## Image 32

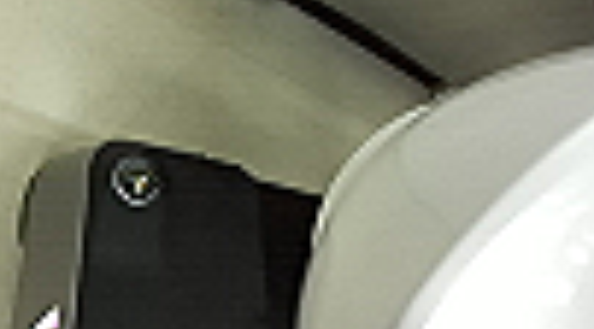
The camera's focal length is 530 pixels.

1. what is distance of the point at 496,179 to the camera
Maybe 20.4 centimetres.
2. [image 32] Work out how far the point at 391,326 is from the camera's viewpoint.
20.9 centimetres.
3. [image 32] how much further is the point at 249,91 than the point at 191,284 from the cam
55.7 centimetres farther.
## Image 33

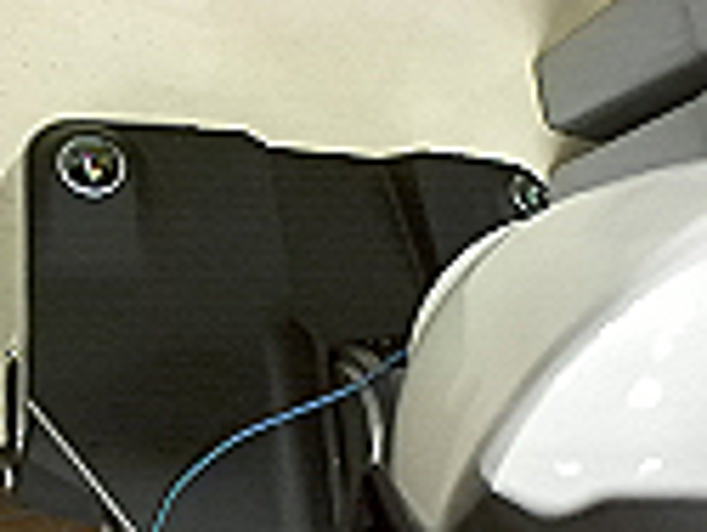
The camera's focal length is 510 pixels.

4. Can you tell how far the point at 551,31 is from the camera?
120.8 centimetres from the camera.
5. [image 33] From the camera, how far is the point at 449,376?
It's about 18.9 centimetres away.
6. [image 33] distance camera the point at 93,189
Estimated at 43.5 centimetres.
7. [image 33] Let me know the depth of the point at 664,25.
Estimated at 98.1 centimetres.
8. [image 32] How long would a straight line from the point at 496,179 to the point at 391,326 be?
6.7 centimetres
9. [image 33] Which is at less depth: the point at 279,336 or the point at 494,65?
The point at 279,336 is closest.
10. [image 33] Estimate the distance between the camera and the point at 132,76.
The point at 132,76 sits about 79.0 centimetres away.
